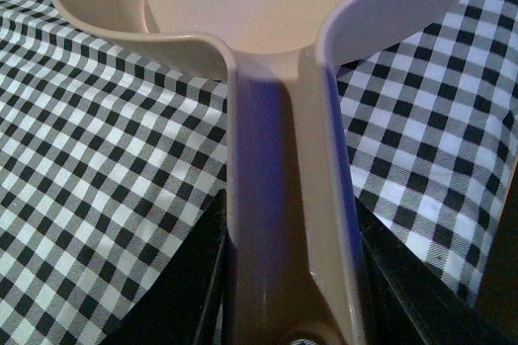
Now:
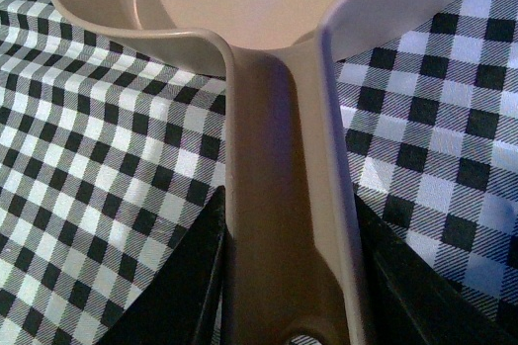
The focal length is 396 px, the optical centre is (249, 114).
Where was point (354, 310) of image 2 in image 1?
on the gripper
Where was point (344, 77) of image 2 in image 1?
hidden
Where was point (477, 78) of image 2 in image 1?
[352, 125]
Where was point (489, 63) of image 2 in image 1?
[361, 117]
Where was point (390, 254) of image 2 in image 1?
on the gripper
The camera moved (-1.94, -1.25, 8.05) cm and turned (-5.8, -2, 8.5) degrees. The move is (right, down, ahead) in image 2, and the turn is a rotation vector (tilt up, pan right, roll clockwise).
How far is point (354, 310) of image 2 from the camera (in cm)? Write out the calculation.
Match in image 1: it moves with the camera, so can't triangulate
Depth by eye ≈ 7.1 cm
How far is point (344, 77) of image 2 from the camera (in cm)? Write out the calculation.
Match in image 1: hidden, so can't triangulate
Depth by eye ≈ 16.8 cm
